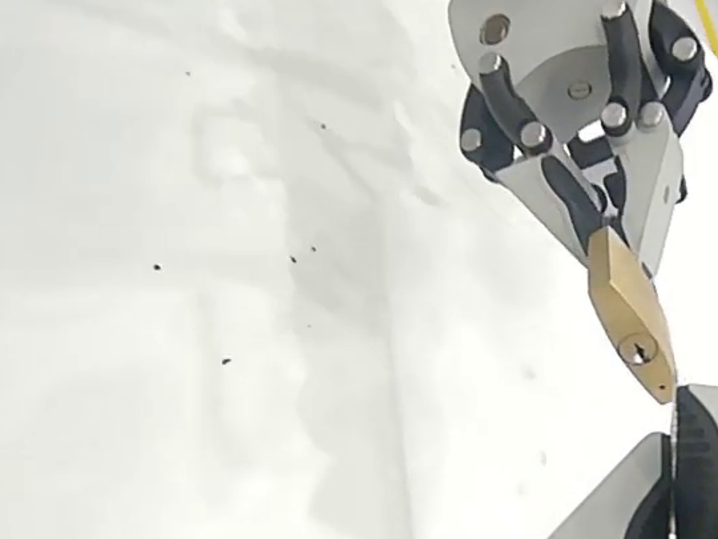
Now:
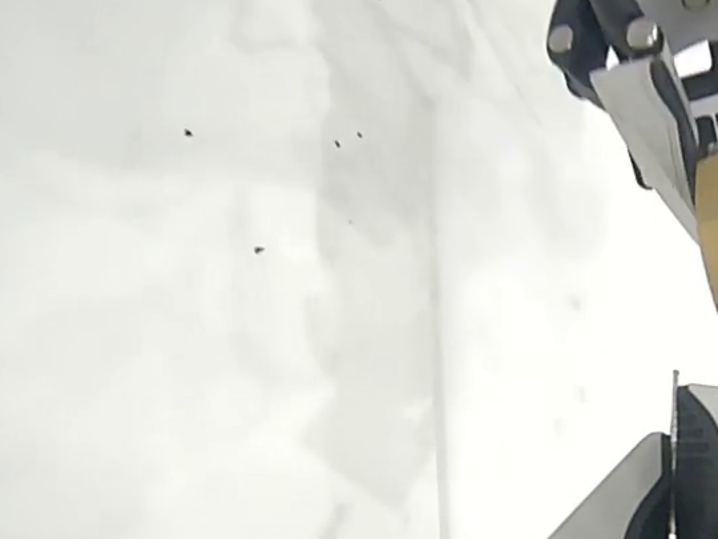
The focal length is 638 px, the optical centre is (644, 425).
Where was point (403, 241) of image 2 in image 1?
[366, 333]
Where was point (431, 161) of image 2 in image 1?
[388, 258]
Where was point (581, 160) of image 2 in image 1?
[532, 239]
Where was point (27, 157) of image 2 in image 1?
[17, 297]
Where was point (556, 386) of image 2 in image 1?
[525, 450]
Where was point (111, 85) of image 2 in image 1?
[89, 227]
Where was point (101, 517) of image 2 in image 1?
out of view
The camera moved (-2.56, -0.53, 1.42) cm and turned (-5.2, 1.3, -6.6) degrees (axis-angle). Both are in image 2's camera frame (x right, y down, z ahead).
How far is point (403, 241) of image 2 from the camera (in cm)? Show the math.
In image 1: (366, 333)
Lens distortion: small
Corrected for the turn = (366, 333) rotated by (5.2, -1.3, 6.6) degrees = (359, 238)
Disparity in x = 359 - 403 = -44 px
Pixels from centre = 359 - 644 = -285 px
Depth = (focal length * move right - pixels from centre * move ahead) / disparity = (638 * (-2.56) - (-285) * 1.42) / (-44) = (-1633.28 - (-404.7)) / (-44) = -1228.58 / (-44) = 27.9 cm
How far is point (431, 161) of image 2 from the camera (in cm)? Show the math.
In image 1: (388, 258)
Lens distortion: small
Corrected for the turn = (388, 258) rotated by (5.2, -1.3, 6.6) degrees = (388, 162)
Disparity in x = 388 - 431 = -43 px
Pixels from centre = 388 - 644 = -256 px
Depth = (focal length * move right - pixels from centre * move ahead) / disparity = (638 * (-2.56) - (-256) * 1.42) / (-43) = (-1633.28 - (-363.52)) / (-43) = -1269.76 / (-43) = 29.5 cm
